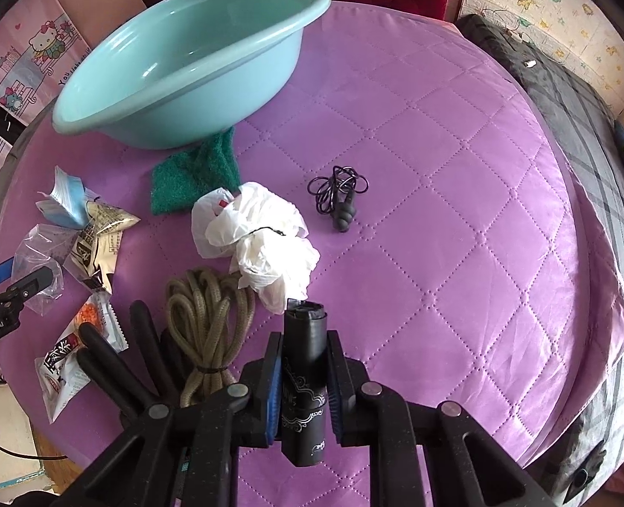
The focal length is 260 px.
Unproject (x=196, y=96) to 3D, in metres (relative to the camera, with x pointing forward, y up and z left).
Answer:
(0.137, 0.104, 0.073)

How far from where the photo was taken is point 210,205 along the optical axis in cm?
16.1

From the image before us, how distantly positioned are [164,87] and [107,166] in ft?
0.590

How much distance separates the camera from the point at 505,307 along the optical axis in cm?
14.5

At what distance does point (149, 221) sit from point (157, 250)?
0.030 metres

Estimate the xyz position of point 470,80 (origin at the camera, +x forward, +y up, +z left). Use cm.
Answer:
(20.7, 19.9, -17.9)

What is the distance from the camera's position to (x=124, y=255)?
182mm

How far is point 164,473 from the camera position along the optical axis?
1.65 inches

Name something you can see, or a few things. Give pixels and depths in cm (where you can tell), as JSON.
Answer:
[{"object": "black roll", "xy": [304, 386], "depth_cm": 9.7}, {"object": "purple quilted cloth", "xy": [458, 232], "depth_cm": 16.2}, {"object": "white crumpled bag", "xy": [262, 240], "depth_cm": 12.5}, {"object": "basin", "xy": [189, 61]}]

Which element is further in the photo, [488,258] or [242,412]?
[488,258]

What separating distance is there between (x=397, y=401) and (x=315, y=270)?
10.4 cm

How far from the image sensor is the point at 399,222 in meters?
0.168

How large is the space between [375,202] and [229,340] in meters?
0.128

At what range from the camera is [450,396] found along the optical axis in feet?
0.442

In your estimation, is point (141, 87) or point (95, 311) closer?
point (95, 311)

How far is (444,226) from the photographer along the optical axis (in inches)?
6.47

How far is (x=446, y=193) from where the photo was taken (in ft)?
0.562

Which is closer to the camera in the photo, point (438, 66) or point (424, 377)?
point (424, 377)
